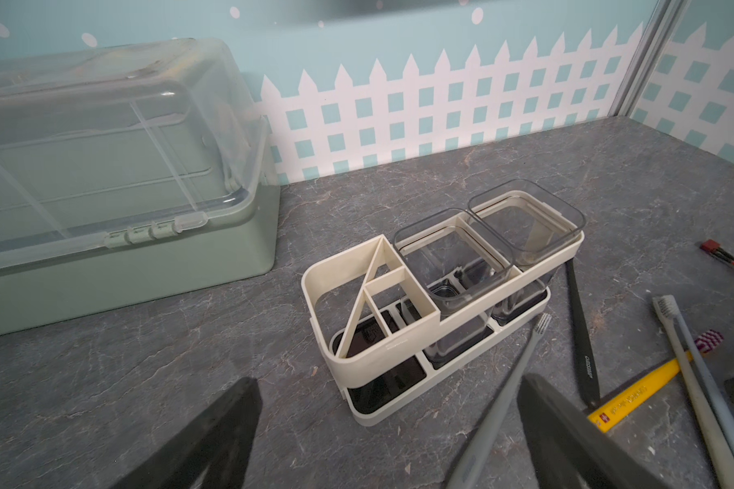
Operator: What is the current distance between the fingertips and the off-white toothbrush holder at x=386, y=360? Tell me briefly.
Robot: 7.6 cm away.
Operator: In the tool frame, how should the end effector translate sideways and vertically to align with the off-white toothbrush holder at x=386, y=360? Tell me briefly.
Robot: Move the gripper 0.1 cm left and 5.1 cm down.
